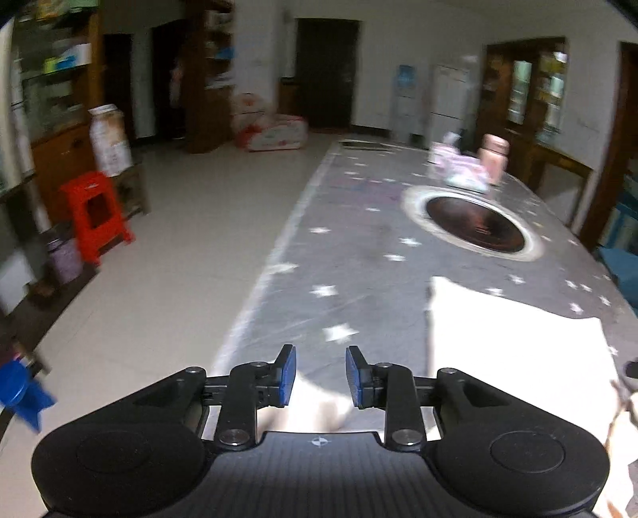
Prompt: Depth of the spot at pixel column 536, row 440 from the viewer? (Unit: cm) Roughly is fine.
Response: 5 cm

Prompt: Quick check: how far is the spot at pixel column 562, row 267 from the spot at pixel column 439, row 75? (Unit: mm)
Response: 4319 mm

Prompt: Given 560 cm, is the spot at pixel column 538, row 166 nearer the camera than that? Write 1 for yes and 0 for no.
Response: 1

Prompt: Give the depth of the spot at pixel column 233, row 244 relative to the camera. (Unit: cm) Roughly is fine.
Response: 163 cm

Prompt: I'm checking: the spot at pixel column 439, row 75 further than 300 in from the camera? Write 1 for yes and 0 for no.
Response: 0

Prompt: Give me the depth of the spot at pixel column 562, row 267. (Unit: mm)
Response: 430 mm

